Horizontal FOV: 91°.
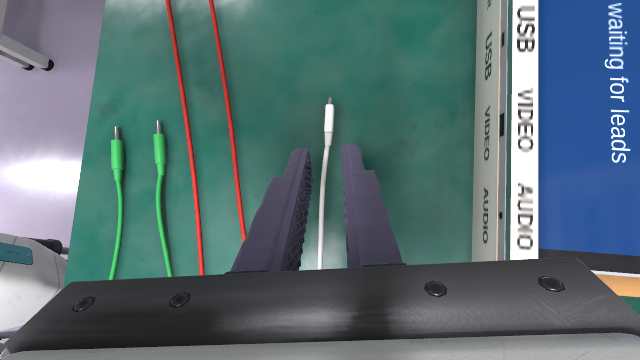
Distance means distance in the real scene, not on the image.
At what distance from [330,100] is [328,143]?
36 mm

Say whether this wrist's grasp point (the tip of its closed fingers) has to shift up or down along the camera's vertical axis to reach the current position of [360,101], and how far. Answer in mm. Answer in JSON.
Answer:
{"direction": "up", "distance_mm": 57}

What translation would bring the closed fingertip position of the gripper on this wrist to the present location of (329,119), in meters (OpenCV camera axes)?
(0.003, -0.039, 0.052)

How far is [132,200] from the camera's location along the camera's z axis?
11.08 inches

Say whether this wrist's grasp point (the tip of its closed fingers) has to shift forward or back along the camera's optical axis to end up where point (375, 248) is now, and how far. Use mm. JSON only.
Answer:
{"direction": "back", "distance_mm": 107}

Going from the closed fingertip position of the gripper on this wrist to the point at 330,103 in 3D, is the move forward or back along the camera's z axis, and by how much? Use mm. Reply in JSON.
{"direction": "forward", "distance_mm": 56}

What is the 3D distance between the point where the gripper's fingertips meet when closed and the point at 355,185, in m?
0.07

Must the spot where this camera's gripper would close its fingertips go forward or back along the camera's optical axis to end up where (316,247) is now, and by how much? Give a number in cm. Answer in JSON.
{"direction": "forward", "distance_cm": 5.4}

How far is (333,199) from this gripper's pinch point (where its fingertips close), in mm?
64

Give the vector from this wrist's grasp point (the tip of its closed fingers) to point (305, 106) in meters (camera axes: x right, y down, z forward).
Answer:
(-0.017, -0.053, 0.068)

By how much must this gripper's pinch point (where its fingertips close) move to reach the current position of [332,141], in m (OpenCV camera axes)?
(0.006, -0.022, 0.062)

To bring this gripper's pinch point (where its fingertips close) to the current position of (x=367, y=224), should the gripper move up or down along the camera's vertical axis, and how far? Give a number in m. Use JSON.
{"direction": "down", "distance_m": 0.027}

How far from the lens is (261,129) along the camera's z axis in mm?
277

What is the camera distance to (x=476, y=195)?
0.25 meters

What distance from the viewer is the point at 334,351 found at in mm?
57

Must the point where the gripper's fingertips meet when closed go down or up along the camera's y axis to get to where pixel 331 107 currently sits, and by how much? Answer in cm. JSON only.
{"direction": "up", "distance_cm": 4.9}

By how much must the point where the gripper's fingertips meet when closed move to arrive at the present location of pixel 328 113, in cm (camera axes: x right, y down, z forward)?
(0.2, -4.4, 5.3)

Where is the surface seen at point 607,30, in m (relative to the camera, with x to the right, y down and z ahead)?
(0.187, -0.097, 0.205)
